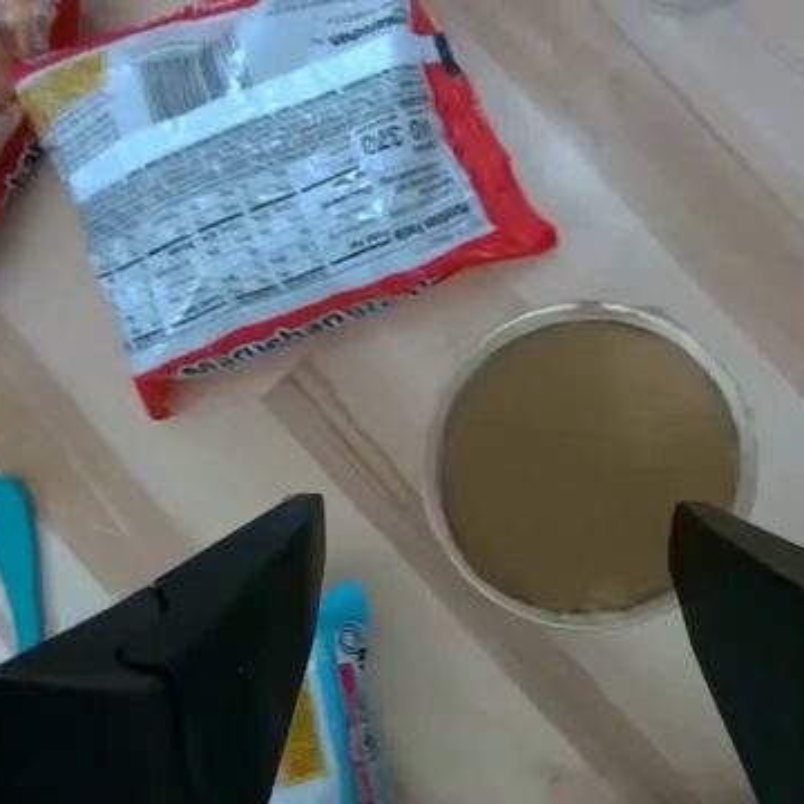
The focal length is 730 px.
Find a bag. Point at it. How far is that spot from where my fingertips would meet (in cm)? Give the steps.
Where the fingertips would meet: pixel (504, 529), depth ~ 10.9 cm
Bag: pixel (271, 141), depth ~ 19.8 cm
Forward = object depth - fingertip depth = 19.8 - 10.9 = 8.9 cm
Right of the fingertips ~ -5.5 cm
Down from the fingertips ~ -9.1 cm
Straight-line distance = sqrt(forward**2 + right**2 + down**2) = sqrt(8.9**2 + (-5.5)**2 + (-9.1)**2) = 13.9 cm
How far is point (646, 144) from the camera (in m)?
0.228
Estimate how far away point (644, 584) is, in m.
0.126
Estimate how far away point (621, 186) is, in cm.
23.0
